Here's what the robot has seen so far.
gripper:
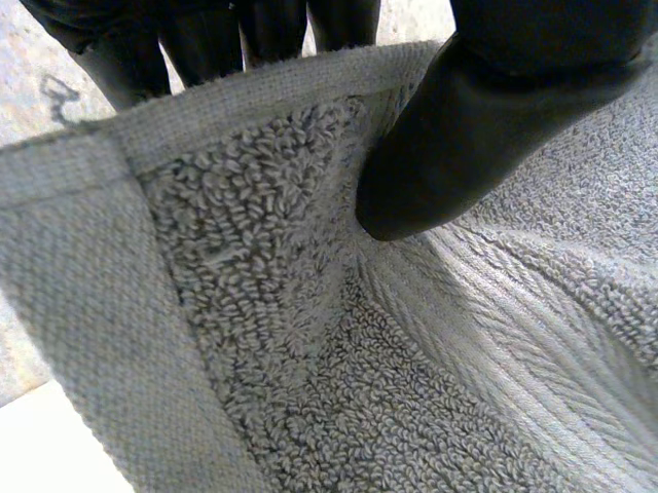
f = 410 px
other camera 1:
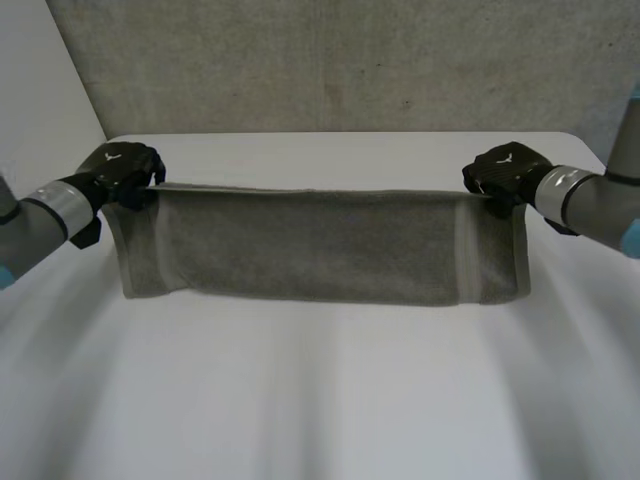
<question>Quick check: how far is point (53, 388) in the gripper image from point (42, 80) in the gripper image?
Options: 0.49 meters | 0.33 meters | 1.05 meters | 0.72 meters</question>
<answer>0.33 meters</answer>
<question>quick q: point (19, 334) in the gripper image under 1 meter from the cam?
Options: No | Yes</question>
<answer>Yes</answer>
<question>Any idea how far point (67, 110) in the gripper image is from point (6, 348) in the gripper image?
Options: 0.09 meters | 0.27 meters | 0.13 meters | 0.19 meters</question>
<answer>0.27 meters</answer>
